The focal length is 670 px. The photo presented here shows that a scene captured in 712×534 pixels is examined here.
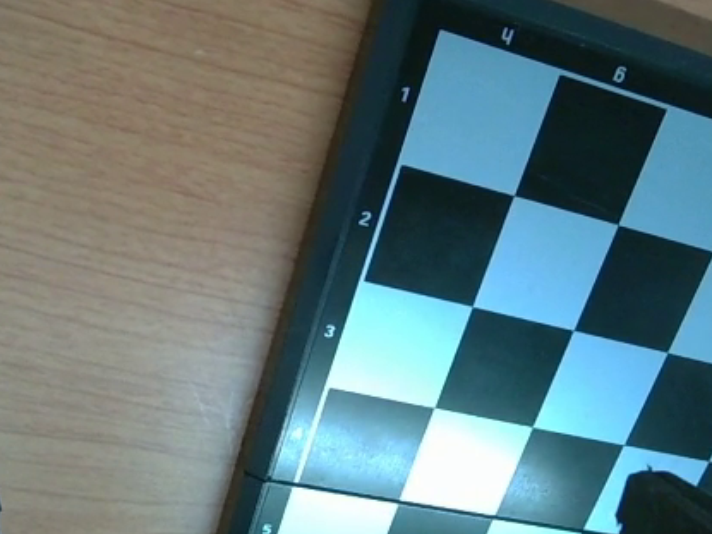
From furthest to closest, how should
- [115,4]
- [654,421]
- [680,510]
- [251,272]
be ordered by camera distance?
1. [654,421]
2. [251,272]
3. [115,4]
4. [680,510]

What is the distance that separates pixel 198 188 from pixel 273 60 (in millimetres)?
38

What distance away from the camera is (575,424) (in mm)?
203

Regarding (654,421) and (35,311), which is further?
(654,421)

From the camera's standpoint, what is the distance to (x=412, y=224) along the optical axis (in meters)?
0.174

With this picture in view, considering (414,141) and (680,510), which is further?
(414,141)

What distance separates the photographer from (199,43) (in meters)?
0.165

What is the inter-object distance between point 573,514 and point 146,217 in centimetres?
15.8

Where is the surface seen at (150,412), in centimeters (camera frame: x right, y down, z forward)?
(-6.1, 4.3, 19.3)

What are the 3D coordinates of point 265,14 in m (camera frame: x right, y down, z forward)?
(-0.023, -0.063, 0.166)

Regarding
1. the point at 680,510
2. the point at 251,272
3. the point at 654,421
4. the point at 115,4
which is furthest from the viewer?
the point at 654,421

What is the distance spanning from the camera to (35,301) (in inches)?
6.91

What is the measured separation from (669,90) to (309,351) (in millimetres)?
114

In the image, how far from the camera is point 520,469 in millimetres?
205

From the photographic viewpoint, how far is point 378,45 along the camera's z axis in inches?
6.28

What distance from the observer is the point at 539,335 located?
0.628 feet

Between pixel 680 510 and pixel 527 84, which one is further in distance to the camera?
pixel 527 84

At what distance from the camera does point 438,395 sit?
0.627 ft

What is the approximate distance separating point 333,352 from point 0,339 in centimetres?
9.2

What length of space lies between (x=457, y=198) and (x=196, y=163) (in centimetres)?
6.8

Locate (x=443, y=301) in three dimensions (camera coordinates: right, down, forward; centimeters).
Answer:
(2.3, 0.9, 18.2)

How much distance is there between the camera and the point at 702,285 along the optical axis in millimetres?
197

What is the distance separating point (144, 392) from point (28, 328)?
0.037 metres
